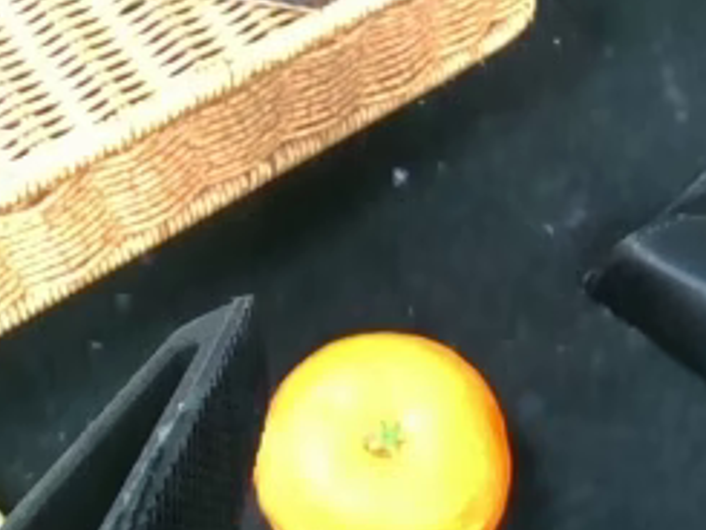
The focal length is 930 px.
By my estimate, pixel (344, 499) is 9.7 in from the camera.
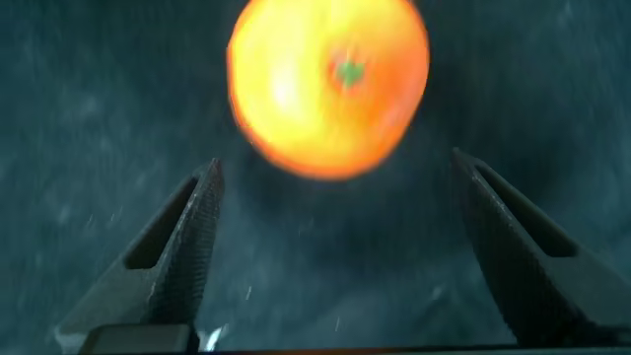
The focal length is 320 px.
By my estimate, pixel (147, 158) is 5.6 in from the camera.
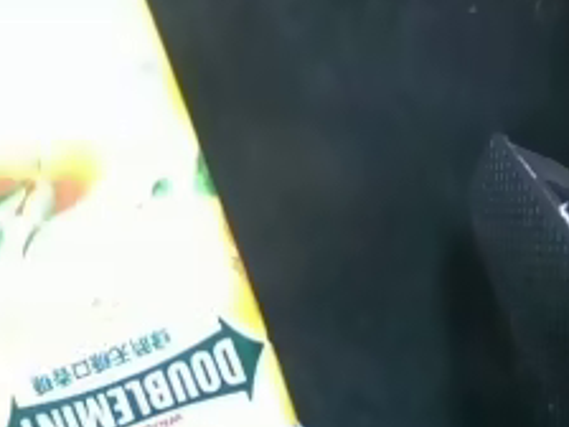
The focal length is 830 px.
By my estimate, pixel (146, 237) is 4.1 in from the camera.
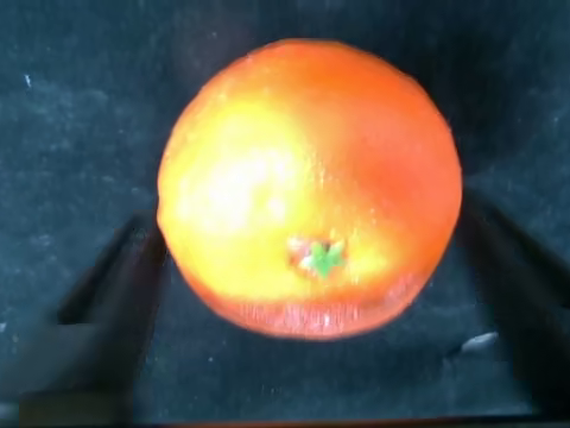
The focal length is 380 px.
By my estimate, pixel (73, 369) is 2.6 in from the camera.
